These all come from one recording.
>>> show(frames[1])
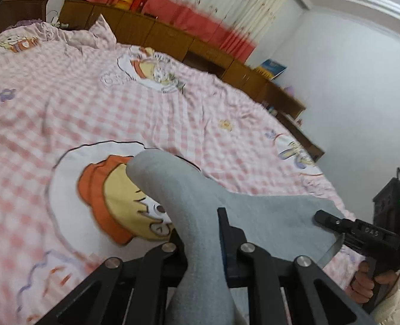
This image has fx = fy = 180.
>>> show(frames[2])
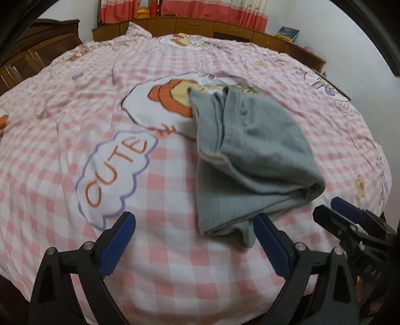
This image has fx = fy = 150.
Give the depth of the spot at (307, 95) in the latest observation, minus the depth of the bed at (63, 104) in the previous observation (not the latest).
7.4 cm
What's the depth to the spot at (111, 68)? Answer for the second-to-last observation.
51.5 cm
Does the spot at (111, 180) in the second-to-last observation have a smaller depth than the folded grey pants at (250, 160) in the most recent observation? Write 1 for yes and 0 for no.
0
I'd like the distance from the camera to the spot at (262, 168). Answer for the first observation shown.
54.4 cm
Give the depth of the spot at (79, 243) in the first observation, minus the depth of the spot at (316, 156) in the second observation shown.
-4.9 cm
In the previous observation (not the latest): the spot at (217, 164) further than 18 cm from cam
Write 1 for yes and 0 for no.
1
